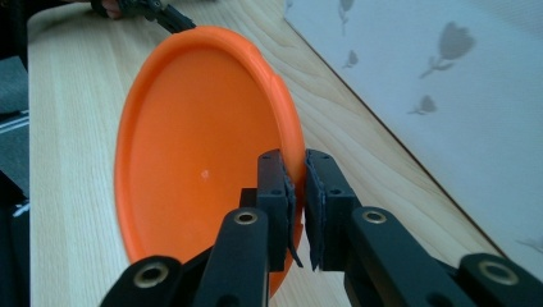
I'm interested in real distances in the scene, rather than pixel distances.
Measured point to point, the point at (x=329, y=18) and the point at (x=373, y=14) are 0.054 meters apart.
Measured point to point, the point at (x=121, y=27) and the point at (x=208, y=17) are 0.102 meters apart.
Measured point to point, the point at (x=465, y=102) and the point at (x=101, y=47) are 0.340 meters apart.
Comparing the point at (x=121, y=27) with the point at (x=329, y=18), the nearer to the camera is the point at (x=329, y=18).
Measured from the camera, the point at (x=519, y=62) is 0.121 meters away.
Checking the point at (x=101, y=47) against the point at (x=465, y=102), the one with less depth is the point at (x=465, y=102).
